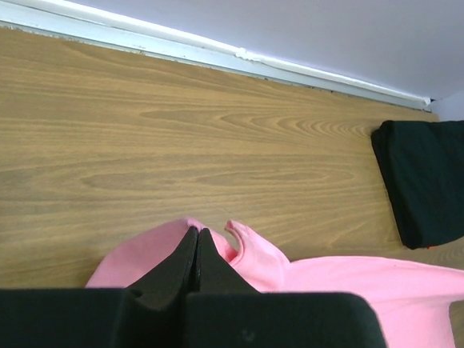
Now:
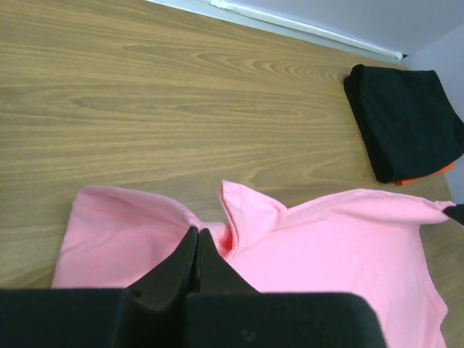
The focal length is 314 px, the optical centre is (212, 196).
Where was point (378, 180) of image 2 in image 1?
[404, 244]
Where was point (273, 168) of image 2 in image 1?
[295, 241]
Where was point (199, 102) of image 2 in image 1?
[220, 171]
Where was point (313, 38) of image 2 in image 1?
[341, 88]
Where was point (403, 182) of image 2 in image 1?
[431, 247]
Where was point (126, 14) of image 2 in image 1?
[146, 76]
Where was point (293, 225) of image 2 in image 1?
hidden
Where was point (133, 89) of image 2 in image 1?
[150, 161]
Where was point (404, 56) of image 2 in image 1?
[432, 100]
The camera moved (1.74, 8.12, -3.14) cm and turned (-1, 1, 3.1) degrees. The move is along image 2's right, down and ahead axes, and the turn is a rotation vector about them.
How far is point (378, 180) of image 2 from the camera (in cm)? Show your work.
Same point in image 1: (404, 244)
Lens distortion: small
Without the rotation = (404, 244) rotated by (1, -1, -3.1) degrees = (398, 228)
Parallax in y = 228 - 180 = 48 px
Pixels from centre = 228 - 196 = 32 px
Depth = (focal length * move down - pixels from centre * move ahead) / parallax = (314 * 8.12 - 32 * (-3.14)) / 48 = (2549.68 - (-100.48)) / 48 = 2650.16 / 48 = 55.2 cm
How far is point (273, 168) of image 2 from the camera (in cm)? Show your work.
Same point in image 1: (295, 241)
Lens distortion: small
Without the rotation = (295, 241) rotated by (1, -1, -3.1) degrees = (291, 231)
Parallax in y = 231 - 168 = 63 px
Pixels from centre = 231 - 196 = 35 px
Depth = (focal length * move down - pixels from centre * move ahead) / parallax = (314 * 8.12 - 35 * (-3.14)) / 63 = (2549.68 - (-109.9)) / 63 = 2659.58 / 63 = 42.2 cm
